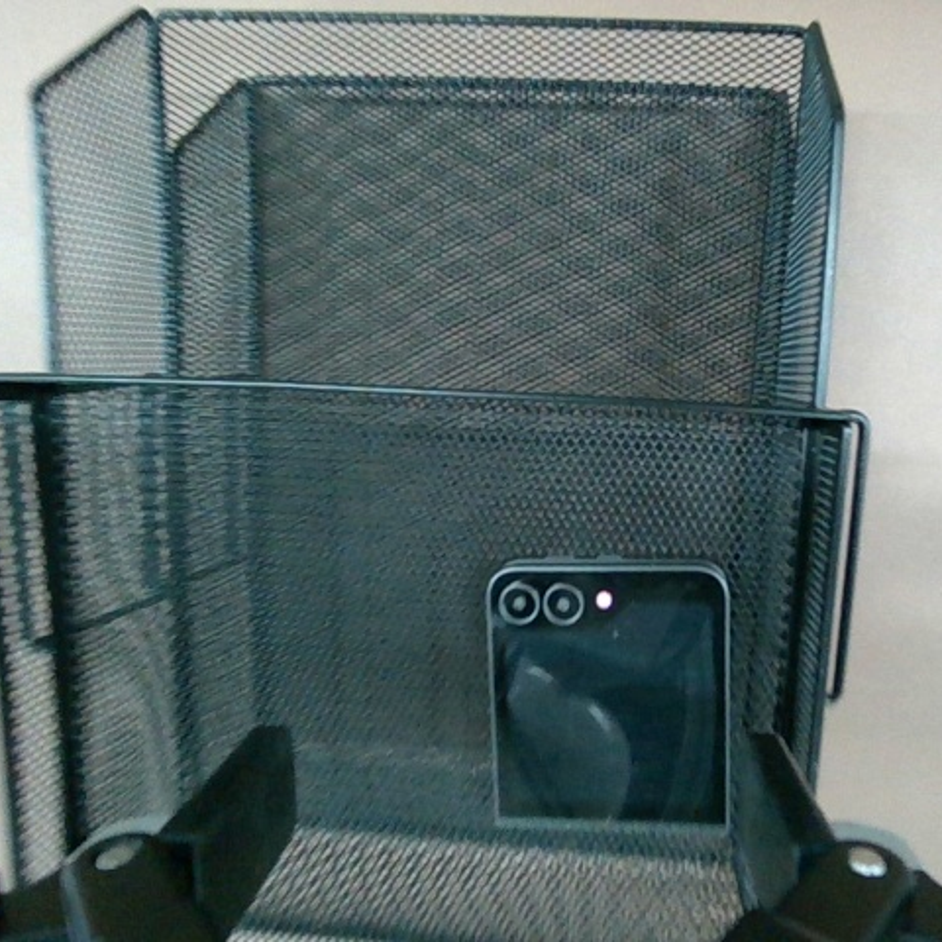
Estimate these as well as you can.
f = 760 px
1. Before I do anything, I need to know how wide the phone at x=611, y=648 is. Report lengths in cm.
7.0 cm
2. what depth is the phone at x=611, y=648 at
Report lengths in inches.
8.8 in
